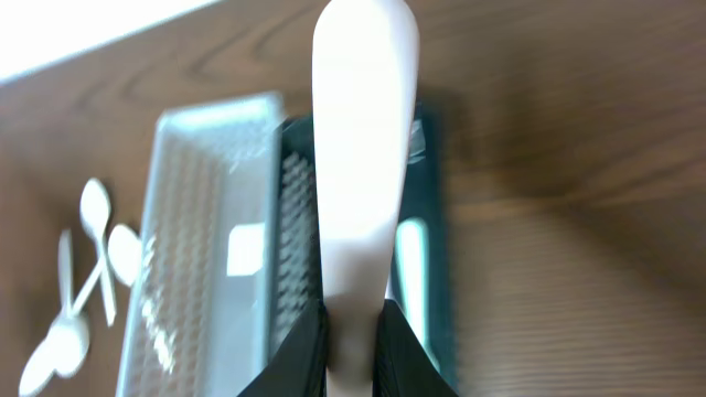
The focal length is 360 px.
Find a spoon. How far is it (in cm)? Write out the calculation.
Pixel: (124, 242)
Endpoints: (124, 224), (124, 283)
Span in the image = 283 - 224 = 59 px
Actual span ≈ 6.9 cm
Depth = focal length * actual span / span in the image = 360 * 6.9 / 59 = 42.1 cm
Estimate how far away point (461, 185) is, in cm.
31.6
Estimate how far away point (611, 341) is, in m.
0.256
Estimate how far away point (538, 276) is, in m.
0.280
